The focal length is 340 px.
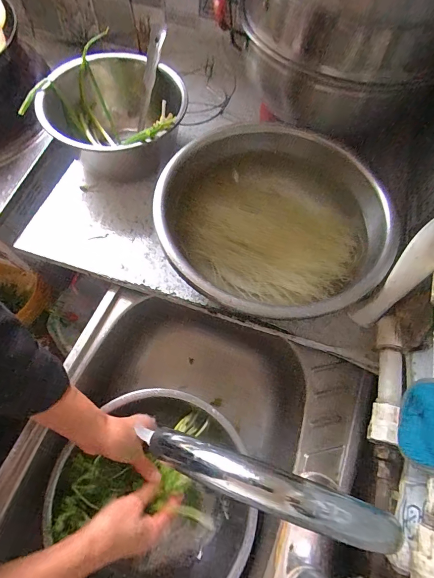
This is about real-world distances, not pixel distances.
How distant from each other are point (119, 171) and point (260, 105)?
0.279m

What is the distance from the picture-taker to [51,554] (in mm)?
364

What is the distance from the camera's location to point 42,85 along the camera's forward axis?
0.533m

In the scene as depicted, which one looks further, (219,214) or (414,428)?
(219,214)

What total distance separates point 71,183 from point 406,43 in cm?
52.5

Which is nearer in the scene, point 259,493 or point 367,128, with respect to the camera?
point 259,493

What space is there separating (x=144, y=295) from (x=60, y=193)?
25.7cm

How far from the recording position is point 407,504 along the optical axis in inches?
13.14

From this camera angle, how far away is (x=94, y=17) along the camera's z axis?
30.10 inches

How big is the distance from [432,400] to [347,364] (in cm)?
18.1

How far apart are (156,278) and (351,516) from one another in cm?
39.8

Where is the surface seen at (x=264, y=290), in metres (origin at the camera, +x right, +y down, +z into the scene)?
(0.067, 0.003, 0.475)

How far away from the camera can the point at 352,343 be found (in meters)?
0.475

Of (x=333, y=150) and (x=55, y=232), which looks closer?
(x=333, y=150)

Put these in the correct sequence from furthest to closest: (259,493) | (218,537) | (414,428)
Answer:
1. (218,537)
2. (414,428)
3. (259,493)

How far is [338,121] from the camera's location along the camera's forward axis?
52.0 centimetres

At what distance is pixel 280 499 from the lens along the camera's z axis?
0.181 meters

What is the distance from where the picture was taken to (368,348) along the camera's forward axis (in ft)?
1.540

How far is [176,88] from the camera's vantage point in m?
0.564

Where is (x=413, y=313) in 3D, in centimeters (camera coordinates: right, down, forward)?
(23.4, 2.9, 40.3)

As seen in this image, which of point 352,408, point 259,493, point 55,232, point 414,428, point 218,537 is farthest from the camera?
point 55,232

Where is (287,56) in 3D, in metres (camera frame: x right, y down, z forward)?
(0.091, -0.301, 0.433)

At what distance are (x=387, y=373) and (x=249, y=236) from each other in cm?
25.0
